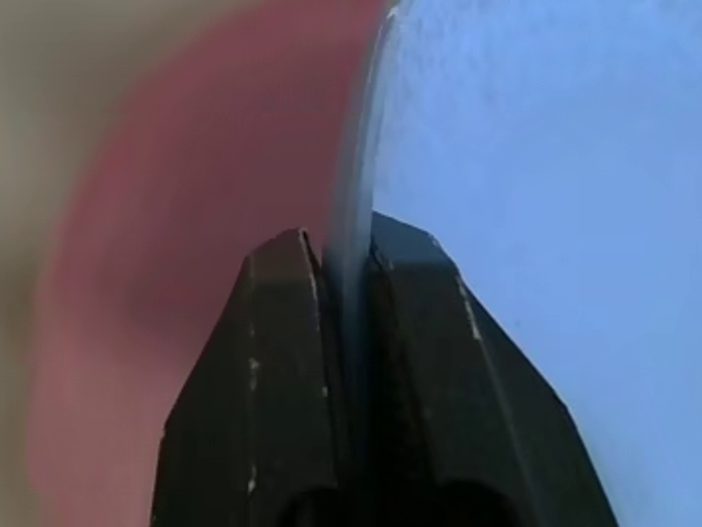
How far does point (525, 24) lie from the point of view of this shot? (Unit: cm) Around 14 cm.
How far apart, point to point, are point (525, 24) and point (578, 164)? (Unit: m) Around 0.03 m, point to point.
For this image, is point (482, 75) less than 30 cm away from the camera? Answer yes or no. yes
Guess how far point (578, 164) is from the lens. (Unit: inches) Close to 6 in.
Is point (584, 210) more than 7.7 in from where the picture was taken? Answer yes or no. no
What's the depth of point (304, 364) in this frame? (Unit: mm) 68 mm or so.
